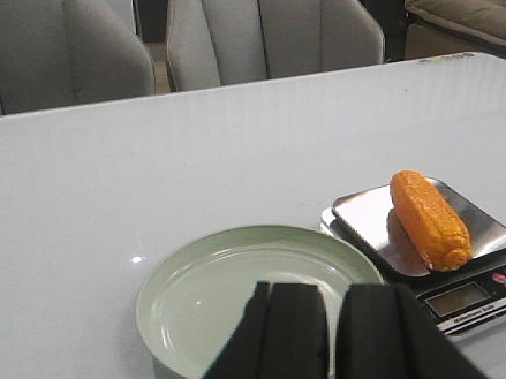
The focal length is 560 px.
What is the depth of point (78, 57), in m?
1.046
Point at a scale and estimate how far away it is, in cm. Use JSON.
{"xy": [500, 285], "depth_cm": 49.0}
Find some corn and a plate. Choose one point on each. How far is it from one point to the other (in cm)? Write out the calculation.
Corn: pixel (433, 227), depth ≈ 47.1 cm
Plate: pixel (193, 297), depth ≈ 47.3 cm
Difference in the image plane ≈ 21.0 cm
Depth difference = 47.3 - 47.1 = 0.2 cm
Straight-line distance = sqrt(difference in the image plane^2 + depth difference^2) = sqrt(21.0^2 + 0.2^2) = 21.0 cm
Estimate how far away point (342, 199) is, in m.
0.571
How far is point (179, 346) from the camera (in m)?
0.426
